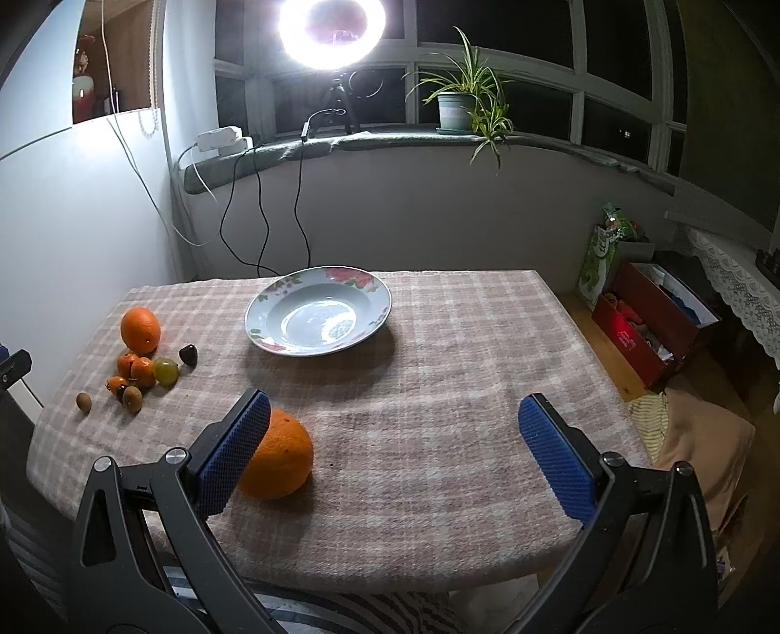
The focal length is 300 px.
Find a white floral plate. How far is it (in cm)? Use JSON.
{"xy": [315, 311], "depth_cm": 38.4}
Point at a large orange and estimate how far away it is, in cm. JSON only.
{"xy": [280, 465], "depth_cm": 17.4}
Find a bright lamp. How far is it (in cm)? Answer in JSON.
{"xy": [318, 56], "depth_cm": 55.8}
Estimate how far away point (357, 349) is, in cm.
33.6
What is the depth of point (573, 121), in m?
1.150
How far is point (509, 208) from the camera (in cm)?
69.9
